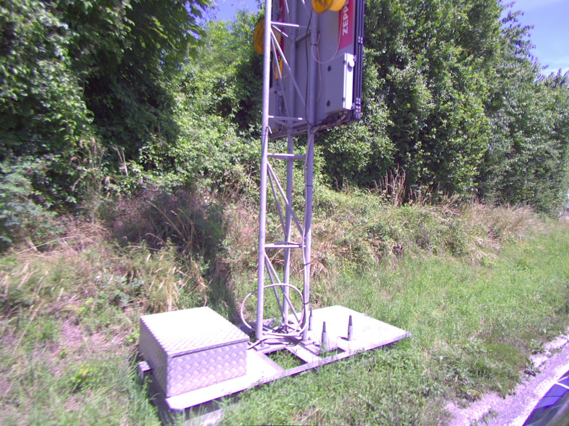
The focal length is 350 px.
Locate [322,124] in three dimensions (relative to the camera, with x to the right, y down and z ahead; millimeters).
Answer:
(357, -793, 3281)

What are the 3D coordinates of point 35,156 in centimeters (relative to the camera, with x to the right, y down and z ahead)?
(-310, -69, 438)

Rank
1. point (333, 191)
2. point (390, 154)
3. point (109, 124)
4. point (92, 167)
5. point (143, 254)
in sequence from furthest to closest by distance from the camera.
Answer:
point (390, 154) → point (333, 191) → point (109, 124) → point (92, 167) → point (143, 254)

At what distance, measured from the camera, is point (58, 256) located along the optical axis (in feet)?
12.0

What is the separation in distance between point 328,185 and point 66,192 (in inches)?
221

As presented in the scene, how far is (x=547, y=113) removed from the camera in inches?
623

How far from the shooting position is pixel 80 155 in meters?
4.85

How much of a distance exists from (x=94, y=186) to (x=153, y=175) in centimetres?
86

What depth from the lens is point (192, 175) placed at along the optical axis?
6224 mm

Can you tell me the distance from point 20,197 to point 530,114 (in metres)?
18.2

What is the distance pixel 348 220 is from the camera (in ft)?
22.7

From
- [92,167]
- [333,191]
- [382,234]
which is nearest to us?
[92,167]

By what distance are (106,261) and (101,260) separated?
6cm

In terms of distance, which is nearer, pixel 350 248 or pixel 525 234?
pixel 350 248

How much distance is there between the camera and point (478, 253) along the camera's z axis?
9.12m

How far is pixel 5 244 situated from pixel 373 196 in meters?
7.32

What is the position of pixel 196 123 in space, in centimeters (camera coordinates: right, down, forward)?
(-154, -152, 617)

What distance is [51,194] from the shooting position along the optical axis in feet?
14.8

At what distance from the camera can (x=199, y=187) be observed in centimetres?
568

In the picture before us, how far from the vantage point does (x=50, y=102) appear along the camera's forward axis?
4.16m

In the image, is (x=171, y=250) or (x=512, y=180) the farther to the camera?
(x=512, y=180)

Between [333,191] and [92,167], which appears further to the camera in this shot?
[333,191]

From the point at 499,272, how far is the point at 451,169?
9.52 feet
